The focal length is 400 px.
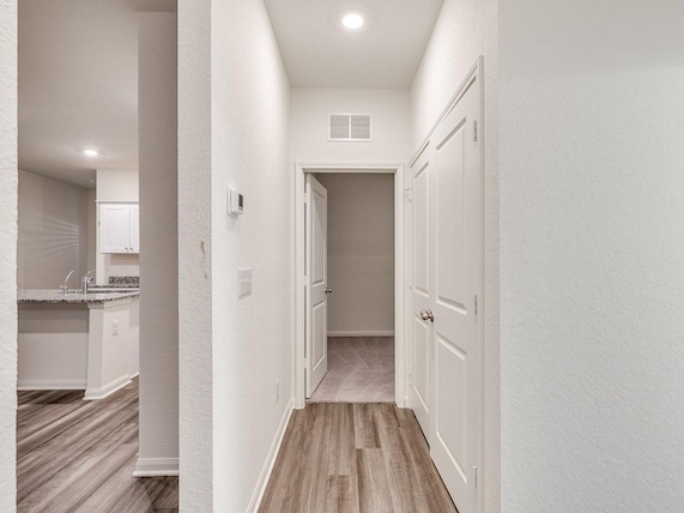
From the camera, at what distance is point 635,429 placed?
1439 mm

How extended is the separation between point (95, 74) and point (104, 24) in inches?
33.7

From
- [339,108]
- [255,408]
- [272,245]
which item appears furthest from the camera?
[339,108]

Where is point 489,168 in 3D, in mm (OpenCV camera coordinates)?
(562, -335, 1518)

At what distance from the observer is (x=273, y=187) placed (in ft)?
8.58

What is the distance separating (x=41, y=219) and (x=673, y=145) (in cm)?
835

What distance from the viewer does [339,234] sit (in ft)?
21.7

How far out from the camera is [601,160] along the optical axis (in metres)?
1.46

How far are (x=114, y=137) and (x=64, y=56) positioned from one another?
6.45 ft

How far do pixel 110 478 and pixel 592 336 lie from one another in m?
2.59

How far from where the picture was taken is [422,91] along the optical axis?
2821 mm

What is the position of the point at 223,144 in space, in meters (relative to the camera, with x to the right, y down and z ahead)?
(-0.44, -0.42, 1.52)

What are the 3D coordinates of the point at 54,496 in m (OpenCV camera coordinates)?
(-1.51, 1.26, 2.14)

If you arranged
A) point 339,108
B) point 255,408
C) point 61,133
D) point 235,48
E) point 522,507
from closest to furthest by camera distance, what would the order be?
point 522,507
point 235,48
point 255,408
point 339,108
point 61,133

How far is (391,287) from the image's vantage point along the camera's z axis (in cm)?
656

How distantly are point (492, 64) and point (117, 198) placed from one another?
6.30 metres

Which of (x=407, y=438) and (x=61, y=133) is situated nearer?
(x=407, y=438)

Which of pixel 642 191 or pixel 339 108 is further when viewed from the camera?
pixel 339 108

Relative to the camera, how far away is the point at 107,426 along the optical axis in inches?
121

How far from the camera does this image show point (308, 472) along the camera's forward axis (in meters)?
2.29

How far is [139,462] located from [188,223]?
1.76 metres

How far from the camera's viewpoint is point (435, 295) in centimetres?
238

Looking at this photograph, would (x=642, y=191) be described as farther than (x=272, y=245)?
No
